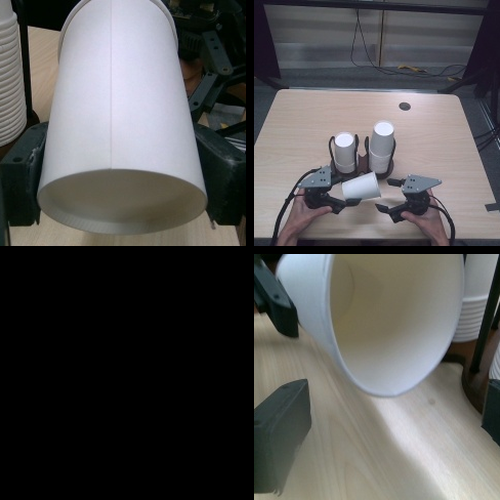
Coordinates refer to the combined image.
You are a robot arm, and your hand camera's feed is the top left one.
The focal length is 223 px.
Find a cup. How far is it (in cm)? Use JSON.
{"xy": [119, 127], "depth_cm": 6.3}
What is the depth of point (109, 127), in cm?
6.3
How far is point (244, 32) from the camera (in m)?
0.159
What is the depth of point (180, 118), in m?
0.072
